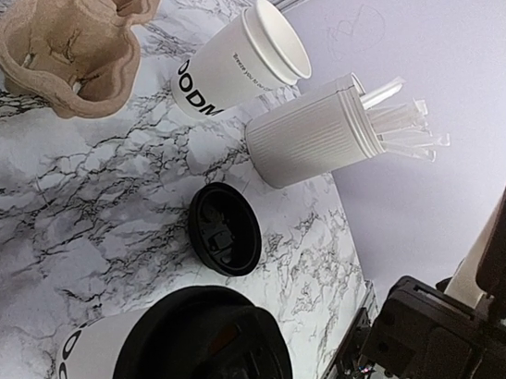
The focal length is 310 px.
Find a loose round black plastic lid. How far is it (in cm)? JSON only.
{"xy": [225, 228], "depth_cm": 30.9}
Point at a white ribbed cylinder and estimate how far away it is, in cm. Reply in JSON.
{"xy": [308, 139], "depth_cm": 34.5}
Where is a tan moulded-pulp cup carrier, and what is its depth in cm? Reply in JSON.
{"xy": [72, 46], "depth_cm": 20.1}
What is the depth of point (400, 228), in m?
0.64
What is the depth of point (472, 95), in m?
0.48
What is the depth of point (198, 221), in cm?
25.8
